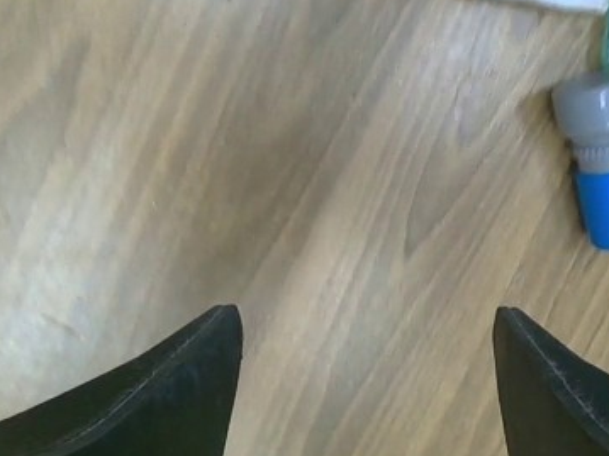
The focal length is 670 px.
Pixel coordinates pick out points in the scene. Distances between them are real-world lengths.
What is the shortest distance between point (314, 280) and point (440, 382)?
67mm

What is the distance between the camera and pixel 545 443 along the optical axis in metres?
0.093

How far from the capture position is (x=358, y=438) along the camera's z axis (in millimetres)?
257

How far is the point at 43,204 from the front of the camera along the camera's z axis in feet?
0.744

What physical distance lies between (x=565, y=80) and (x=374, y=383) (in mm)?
139

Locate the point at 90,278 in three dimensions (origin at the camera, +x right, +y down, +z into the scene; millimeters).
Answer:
(-71, 17, 233)

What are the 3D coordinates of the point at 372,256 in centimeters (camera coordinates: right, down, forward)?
(2.6, 1.1, 24.6)

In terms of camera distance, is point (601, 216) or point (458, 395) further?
point (458, 395)

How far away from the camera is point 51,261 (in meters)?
0.230

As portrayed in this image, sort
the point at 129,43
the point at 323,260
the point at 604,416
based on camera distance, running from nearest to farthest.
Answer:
the point at 604,416 → the point at 129,43 → the point at 323,260

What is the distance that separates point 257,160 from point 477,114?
0.273ft

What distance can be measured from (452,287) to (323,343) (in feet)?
0.177

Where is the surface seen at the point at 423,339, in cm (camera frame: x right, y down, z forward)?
(4.6, 4.4, 25.4)

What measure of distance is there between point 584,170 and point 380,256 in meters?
0.083

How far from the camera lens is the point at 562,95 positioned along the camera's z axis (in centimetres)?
23.0

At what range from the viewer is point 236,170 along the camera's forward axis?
23.4 cm

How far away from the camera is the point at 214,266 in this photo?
9.38 inches

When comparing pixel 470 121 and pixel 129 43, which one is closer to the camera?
pixel 129 43

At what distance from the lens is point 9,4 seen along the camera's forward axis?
21.6cm

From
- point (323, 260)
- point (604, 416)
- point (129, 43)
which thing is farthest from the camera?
point (323, 260)

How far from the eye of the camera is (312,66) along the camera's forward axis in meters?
0.232

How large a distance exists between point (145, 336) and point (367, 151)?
3.98 inches
